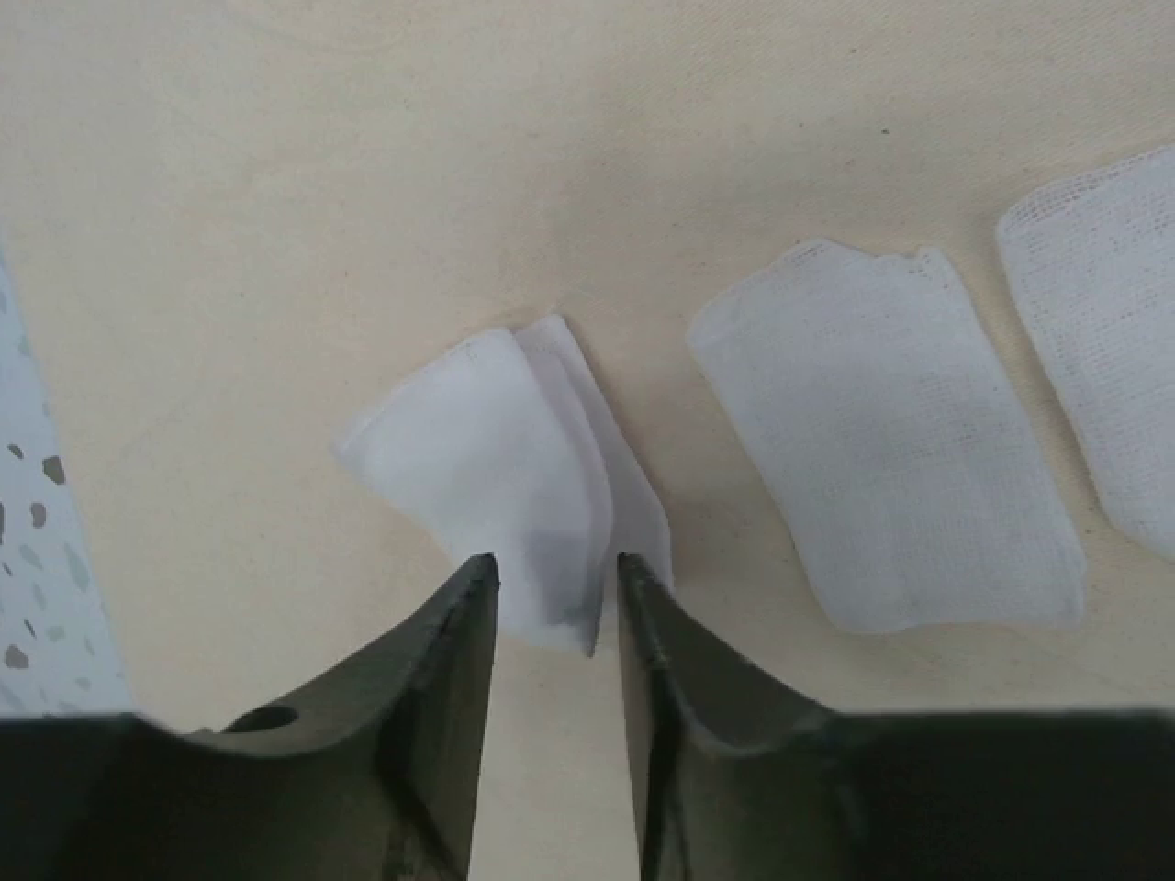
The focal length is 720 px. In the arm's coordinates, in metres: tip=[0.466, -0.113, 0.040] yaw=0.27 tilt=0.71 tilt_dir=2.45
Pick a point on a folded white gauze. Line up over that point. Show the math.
Folded white gauze: at (496, 478)
Going straight down, the gripper lands at: (562, 562)
Error right in the picture ≈ -0.015 m
Error up in the picture ≈ 0.016 m
Picture right, in the arm's axes = (cos(yaw), sin(yaw)) = (cos(0.27), sin(0.27)) = (0.964, 0.267)
Picture up, in the arm's axes = (-sin(yaw), cos(yaw)) = (-0.267, 0.964)
Move = error right * picture right + error up * picture up = -0.015 * (0.964, 0.267) + 0.016 * (-0.267, 0.964) = (-0.019, 0.011) m
Target = tip + move = (0.466, -0.113) + (-0.019, 0.011) = (0.447, -0.102) m
Length of the move = sqrt((-0.019)^2 + 0.011^2) = 0.022 m
Lined up to begin with (within 0.02 m)? 0.022 >= 0.02, so no
